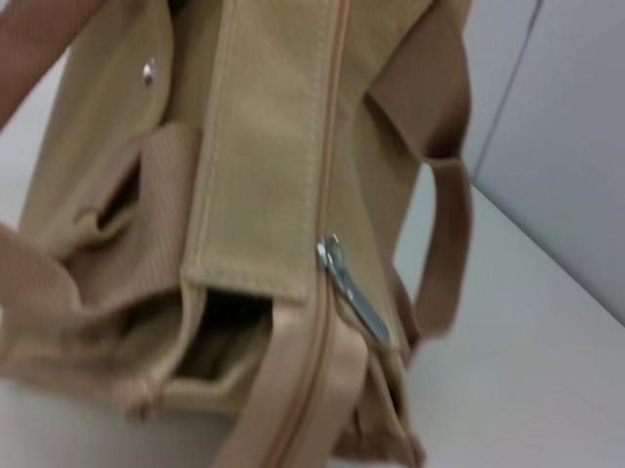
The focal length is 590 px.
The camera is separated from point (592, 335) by 19.5 in.
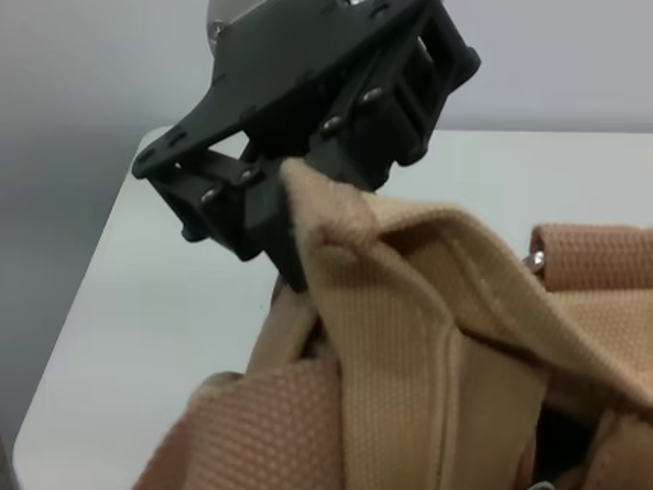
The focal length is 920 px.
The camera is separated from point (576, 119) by 32.9 in.
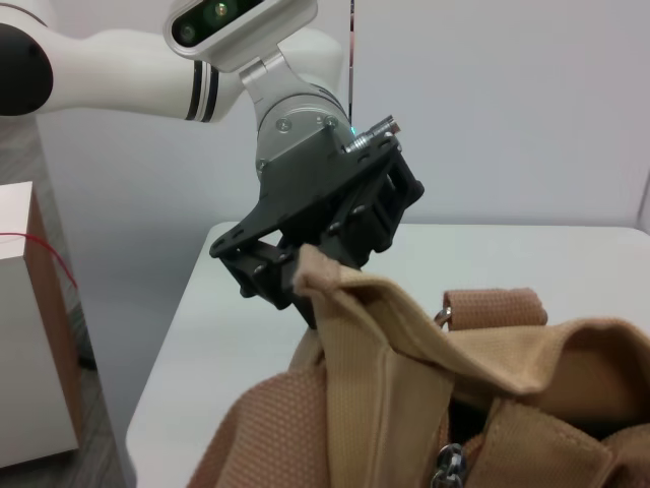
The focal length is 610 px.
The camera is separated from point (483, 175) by 32.7 in.
